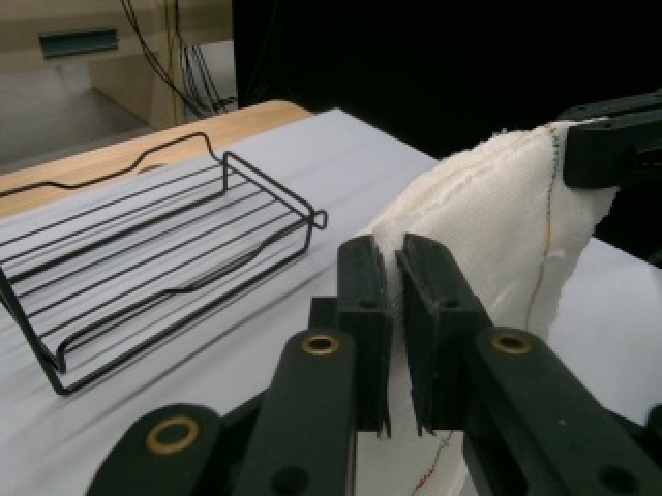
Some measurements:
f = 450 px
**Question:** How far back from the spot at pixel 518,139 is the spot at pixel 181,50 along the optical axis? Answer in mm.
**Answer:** 1392 mm

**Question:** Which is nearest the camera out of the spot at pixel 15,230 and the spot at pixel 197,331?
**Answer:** the spot at pixel 197,331

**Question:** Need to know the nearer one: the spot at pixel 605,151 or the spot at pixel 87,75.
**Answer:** the spot at pixel 605,151

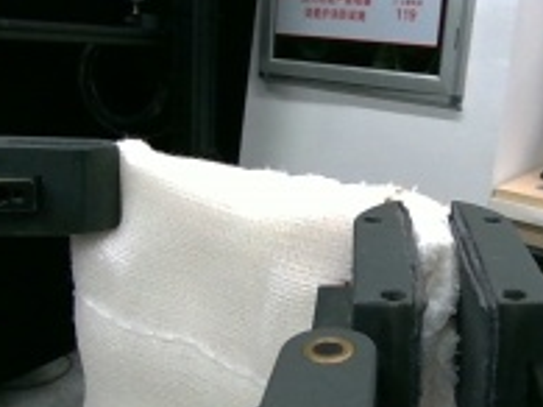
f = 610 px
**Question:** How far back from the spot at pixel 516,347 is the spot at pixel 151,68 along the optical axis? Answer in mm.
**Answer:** 1565 mm

